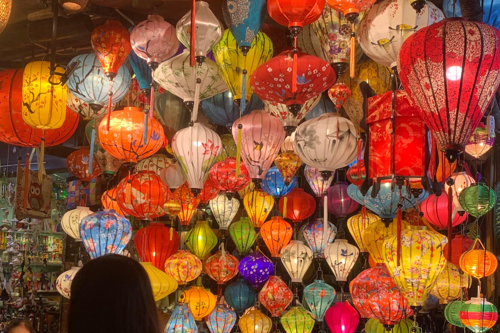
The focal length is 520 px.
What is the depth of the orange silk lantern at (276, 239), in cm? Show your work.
Edges: (263, 223), (279, 256)
True size ~ 28.4 cm
Apparent size = sqrt((279 - 263)**2 + (256 - 223)**2) = 37 px
Depth = focal length * true size / apparent size = 520 * 28.4 / 37 = 399.1 cm
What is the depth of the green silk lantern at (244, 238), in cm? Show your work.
Edges: (232, 223), (247, 253)
True size ~ 27.1 cm
Apparent size = sqrt((247 - 232)**2 + (253 - 223)**2) = 34 px
Depth = focal length * true size / apparent size = 520 * 27.1 / 34 = 414.5 cm
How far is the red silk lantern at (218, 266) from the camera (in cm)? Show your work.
Edges: (210, 277), (232, 255)
True size ~ 25.3 cm
Apparent size = sqrt((232 - 210)**2 + (277 - 255)**2) = 31 px
Depth = focal length * true size / apparent size = 520 * 25.3 / 31 = 424.4 cm
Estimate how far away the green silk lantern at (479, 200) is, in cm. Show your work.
Edges: (466, 211), (490, 187)
True size ~ 22.6 cm
Apparent size = sqrt((490 - 466)**2 + (211 - 187)**2) = 34 px
Depth = focal length * true size / apparent size = 520 * 22.6 / 34 = 345.6 cm
